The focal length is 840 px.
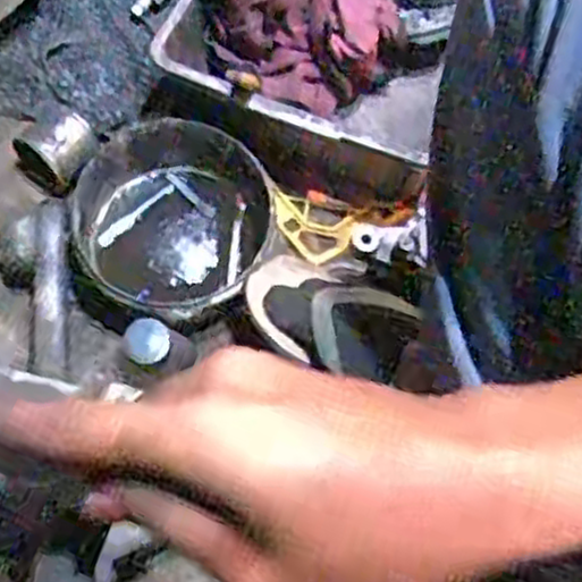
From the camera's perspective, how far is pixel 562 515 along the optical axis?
10.79 inches

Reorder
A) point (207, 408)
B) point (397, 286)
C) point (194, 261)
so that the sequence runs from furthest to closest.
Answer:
point (194, 261), point (397, 286), point (207, 408)

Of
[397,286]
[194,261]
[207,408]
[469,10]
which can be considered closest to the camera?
[207,408]

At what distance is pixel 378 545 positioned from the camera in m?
0.27

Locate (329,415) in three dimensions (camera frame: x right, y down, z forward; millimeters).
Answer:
(11, 38, 274)

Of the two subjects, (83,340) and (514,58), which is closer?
(514,58)

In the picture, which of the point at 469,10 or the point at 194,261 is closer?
the point at 469,10

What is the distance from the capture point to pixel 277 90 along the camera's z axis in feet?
2.74

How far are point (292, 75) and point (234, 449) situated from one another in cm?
62.6

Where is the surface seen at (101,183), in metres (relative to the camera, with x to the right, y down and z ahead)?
(-0.190, -0.107, 0.830)

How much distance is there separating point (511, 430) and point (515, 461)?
0.42 inches

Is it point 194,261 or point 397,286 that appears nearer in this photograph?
point 397,286

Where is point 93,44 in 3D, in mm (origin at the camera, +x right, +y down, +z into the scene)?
(-227, -283, 930)

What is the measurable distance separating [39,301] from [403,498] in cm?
54.1

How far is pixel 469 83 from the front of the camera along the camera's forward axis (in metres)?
0.47

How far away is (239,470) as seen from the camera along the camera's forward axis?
0.865 feet

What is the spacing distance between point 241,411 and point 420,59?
0.68 meters

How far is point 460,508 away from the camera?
0.889 ft

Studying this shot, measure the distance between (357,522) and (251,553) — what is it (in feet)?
0.11

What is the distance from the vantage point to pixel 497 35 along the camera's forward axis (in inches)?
17.12

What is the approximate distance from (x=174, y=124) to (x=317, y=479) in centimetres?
67.0

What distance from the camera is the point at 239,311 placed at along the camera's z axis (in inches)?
30.43

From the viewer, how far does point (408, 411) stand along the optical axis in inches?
11.42
